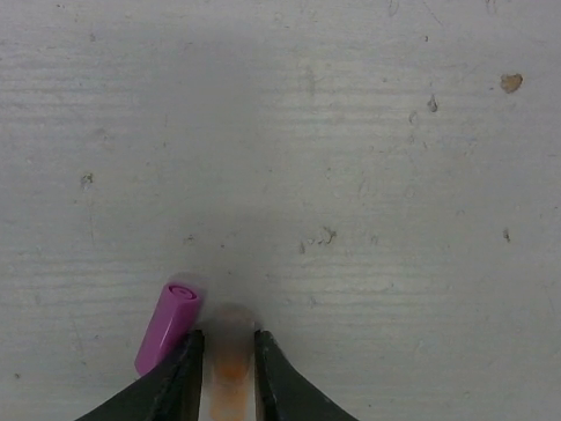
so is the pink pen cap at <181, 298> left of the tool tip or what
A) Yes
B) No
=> A
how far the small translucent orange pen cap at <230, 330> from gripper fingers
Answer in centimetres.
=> 0.4 centimetres.
